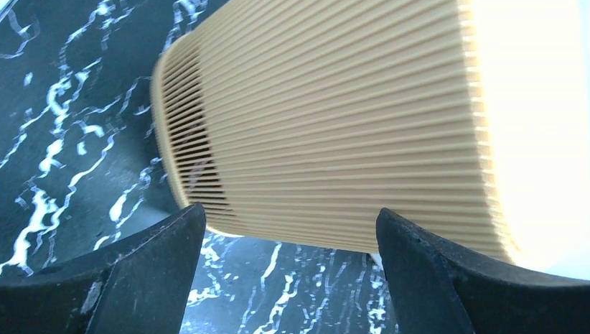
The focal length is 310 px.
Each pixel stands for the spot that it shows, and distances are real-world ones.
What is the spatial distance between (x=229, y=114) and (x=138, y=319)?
158 millimetres

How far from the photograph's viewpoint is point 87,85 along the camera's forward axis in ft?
0.95

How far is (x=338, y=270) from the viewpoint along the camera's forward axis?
1.579 ft

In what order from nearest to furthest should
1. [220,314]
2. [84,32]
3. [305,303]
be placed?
[84,32], [220,314], [305,303]

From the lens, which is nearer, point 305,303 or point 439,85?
point 439,85

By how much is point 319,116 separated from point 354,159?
30 millimetres

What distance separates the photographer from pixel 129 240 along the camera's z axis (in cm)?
9.4

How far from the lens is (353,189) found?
0.16m

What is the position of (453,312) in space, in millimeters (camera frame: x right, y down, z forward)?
(39, 36, 75)

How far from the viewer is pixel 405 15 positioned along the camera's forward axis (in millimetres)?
130

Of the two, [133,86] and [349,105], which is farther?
[133,86]

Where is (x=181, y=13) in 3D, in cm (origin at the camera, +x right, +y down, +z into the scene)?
(-12.8, -17.3, 34.8)

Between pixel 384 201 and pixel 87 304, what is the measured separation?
5.00 inches

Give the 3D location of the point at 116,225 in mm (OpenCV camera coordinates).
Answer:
(-175, 58, 300)

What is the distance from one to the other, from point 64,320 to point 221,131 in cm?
18.3

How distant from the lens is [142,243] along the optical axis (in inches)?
3.63

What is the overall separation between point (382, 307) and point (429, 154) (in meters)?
0.49

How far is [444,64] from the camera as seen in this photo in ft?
0.40

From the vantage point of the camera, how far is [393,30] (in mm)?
135

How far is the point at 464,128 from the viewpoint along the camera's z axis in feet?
0.40

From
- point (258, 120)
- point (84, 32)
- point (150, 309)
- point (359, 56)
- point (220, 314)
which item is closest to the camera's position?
point (150, 309)
